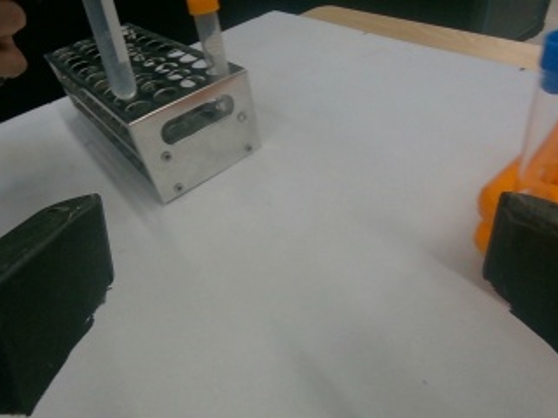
The distance between the lens and the spot at pixel (508,32) is 159 centimeters.
The camera sees the spot at pixel (489,80) at a depth of 36 centimeters.
The picture puts the spot at pixel (431,35) at a depth of 50 centimeters.
